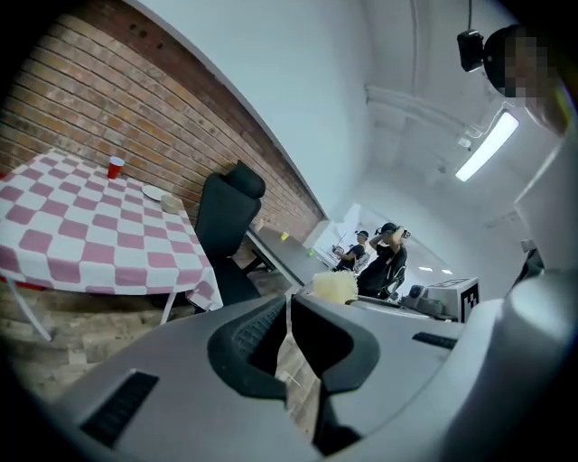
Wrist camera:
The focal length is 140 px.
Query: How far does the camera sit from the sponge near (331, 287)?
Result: ~0.129 meters
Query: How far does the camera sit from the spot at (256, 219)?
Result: ~1.321 meters
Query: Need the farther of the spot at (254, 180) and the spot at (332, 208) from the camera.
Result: the spot at (332, 208)
